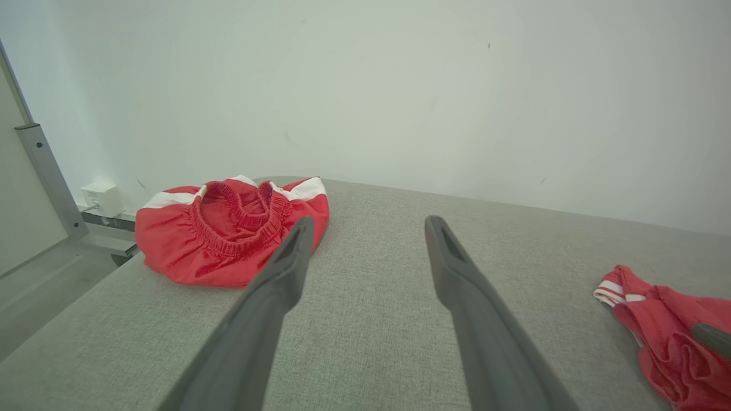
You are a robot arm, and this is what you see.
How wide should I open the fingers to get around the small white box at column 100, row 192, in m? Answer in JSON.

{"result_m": 0.099}

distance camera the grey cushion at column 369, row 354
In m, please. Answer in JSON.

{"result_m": 0.208}

